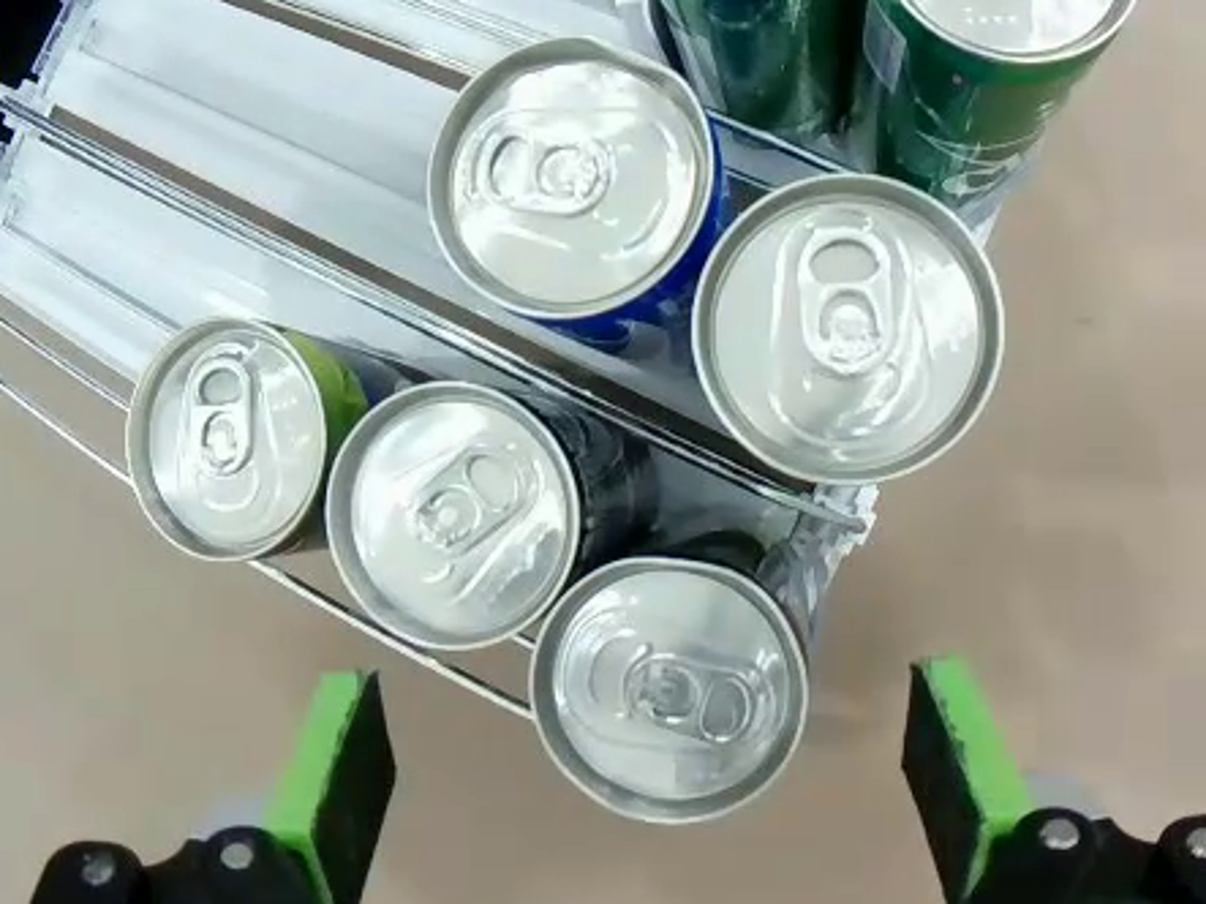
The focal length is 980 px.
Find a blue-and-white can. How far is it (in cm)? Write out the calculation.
Location: (575, 178)
Opposite edges: (529, 317), (627, 52)
Size in pixels = sqrt((627 - 529)**2 + (317 - 52)**2) = 283 px
Actual size ~ 5.0 cm
Depth = focal length * actual size / size in pixels = 980 * 5.0 / 283 = 17.3 cm
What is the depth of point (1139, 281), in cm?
28.6
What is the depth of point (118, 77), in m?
0.343
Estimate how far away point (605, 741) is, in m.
0.178
